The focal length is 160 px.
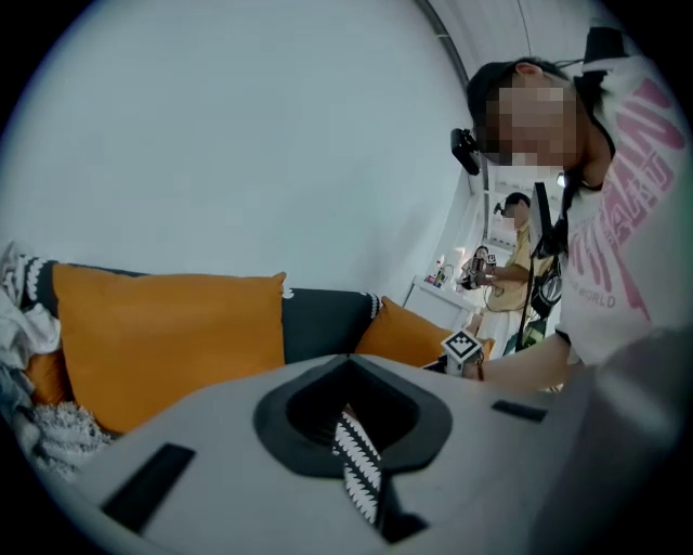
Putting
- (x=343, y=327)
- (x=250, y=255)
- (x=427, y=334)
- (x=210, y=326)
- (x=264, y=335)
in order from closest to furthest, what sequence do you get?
(x=210, y=326), (x=264, y=335), (x=250, y=255), (x=427, y=334), (x=343, y=327)

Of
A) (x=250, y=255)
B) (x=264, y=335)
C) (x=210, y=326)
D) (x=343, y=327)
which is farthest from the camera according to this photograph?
(x=343, y=327)

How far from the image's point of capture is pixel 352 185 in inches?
20.91

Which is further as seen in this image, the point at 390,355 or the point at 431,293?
the point at 431,293

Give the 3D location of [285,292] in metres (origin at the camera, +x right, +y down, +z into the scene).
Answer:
(-0.193, 0.054, 0.486)

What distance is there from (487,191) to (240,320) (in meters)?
3.35

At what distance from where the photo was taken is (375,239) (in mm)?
718

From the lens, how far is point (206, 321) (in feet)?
0.75

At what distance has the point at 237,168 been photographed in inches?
11.72

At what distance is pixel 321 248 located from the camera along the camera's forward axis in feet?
1.80

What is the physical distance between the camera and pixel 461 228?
226.2 cm

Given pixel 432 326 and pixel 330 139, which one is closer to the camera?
pixel 330 139

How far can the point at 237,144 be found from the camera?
0.895ft

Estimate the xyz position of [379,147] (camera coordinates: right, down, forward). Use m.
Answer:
(0.125, -0.495, 0.538)

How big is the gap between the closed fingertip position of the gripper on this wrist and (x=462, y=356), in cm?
29.8

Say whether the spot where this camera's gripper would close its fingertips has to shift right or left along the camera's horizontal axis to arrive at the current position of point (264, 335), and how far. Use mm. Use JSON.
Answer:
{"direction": "left", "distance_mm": 185}

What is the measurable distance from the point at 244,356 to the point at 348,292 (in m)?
0.49

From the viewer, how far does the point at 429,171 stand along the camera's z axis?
2.715ft

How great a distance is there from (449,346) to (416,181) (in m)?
0.83

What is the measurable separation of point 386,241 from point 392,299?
46.1 centimetres

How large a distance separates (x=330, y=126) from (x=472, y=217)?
9.006 ft

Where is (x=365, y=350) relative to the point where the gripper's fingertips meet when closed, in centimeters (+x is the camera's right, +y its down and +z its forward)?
(6.3, 24.5, 49.2)

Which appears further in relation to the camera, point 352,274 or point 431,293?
point 431,293

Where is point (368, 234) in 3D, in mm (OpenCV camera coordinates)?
(91, -171, 681)

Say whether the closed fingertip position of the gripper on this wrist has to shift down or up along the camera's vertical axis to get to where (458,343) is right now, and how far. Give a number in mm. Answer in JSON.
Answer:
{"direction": "down", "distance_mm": 94}

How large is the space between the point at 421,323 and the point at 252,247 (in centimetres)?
64.0

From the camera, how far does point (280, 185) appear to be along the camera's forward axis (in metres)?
0.38
